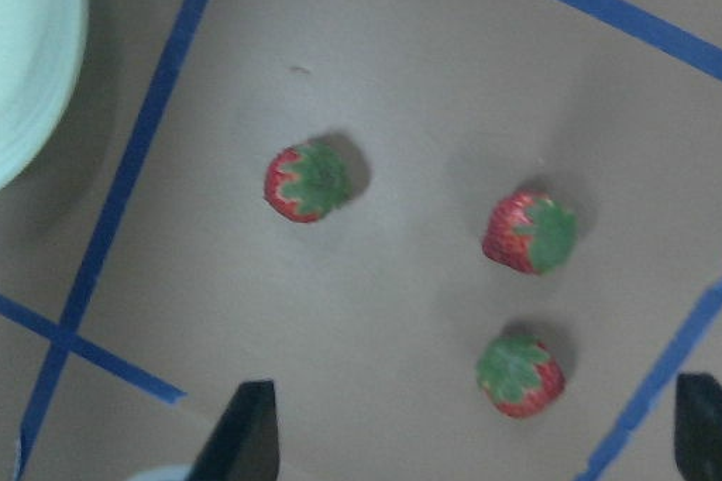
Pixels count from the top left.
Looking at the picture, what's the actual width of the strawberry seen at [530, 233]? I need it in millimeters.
roughly 31 mm

